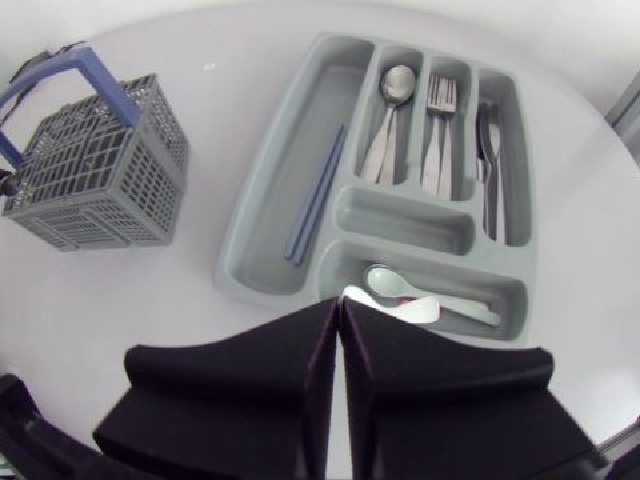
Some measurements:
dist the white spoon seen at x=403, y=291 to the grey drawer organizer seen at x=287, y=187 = 161 millimeters
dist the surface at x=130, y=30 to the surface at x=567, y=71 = 1164 millimeters
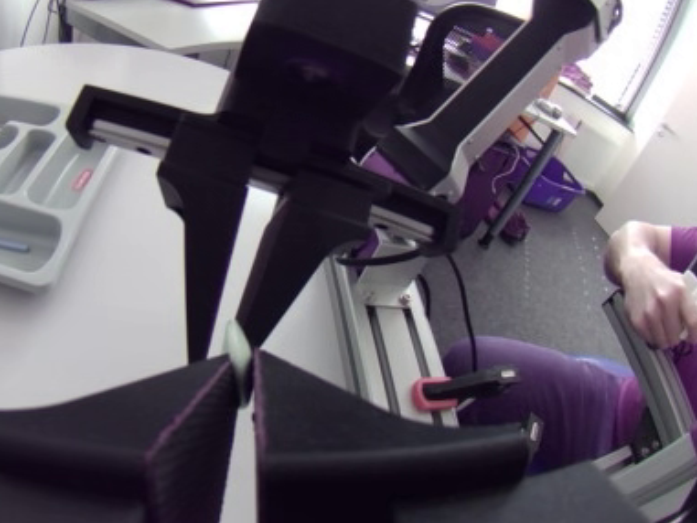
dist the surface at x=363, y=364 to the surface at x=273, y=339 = 87 millimeters
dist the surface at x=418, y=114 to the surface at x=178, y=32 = 631 millimeters
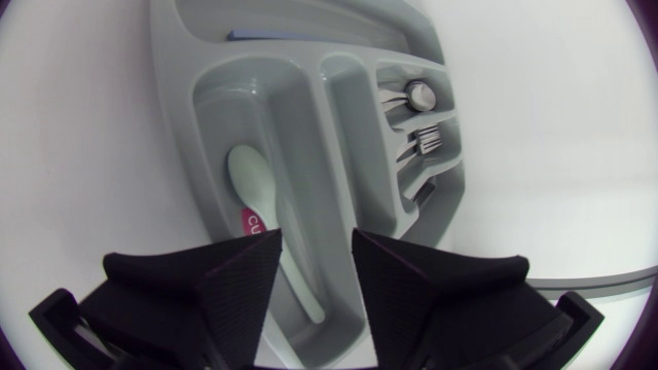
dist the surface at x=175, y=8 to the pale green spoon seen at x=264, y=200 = 107 millimeters
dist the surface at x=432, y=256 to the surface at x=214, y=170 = 107 millimeters
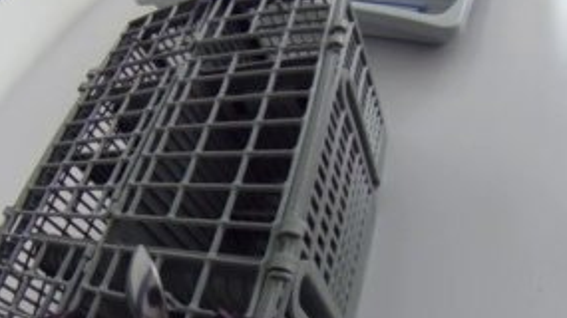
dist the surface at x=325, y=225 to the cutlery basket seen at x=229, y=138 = 51 millimeters
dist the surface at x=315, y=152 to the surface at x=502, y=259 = 138 millimeters
